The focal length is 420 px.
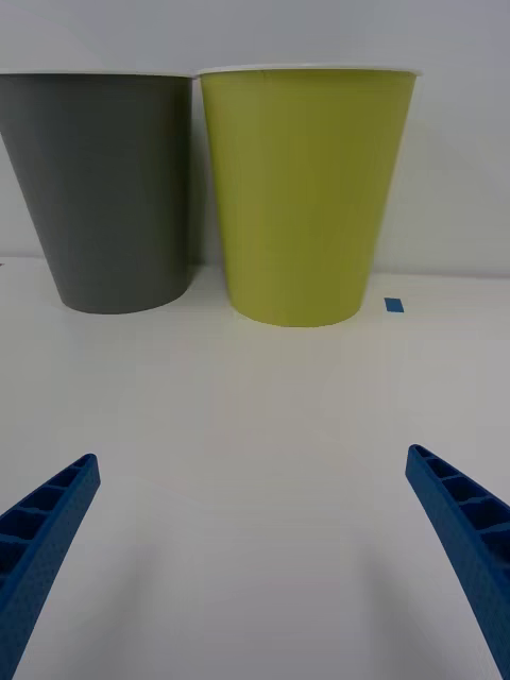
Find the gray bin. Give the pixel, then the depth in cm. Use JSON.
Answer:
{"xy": [112, 192], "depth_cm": 38.9}

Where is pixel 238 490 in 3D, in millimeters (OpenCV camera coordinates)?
(-9, 92, 255)

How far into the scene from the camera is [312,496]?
25.0 cm

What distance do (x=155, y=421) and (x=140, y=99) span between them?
27.1cm

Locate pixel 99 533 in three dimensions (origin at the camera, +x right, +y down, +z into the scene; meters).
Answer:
(-0.085, 0.107, 0.229)

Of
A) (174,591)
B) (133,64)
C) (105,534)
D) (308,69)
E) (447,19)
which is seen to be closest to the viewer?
(174,591)

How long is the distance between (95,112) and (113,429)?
0.262 metres

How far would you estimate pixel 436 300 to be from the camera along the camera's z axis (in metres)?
0.496

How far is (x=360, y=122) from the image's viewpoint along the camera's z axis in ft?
1.072

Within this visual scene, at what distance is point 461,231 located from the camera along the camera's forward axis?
53.7 centimetres

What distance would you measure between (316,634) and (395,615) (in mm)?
39

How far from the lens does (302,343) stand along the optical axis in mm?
407

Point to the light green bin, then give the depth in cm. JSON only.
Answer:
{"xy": [303, 192], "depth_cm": 35.7}

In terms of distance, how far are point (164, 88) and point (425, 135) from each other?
0.305m

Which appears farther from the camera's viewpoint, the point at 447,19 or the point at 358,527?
the point at 447,19

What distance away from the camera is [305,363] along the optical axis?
1.235ft

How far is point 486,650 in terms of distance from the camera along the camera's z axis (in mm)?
181

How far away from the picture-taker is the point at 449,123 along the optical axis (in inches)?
18.70
